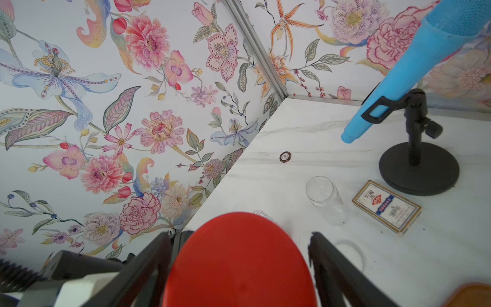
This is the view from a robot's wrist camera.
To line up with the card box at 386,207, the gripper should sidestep right.
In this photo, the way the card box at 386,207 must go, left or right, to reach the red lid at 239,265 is left.
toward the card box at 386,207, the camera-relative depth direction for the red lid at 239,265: farther
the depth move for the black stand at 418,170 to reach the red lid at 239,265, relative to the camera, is closer
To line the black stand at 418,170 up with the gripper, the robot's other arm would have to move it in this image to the left.
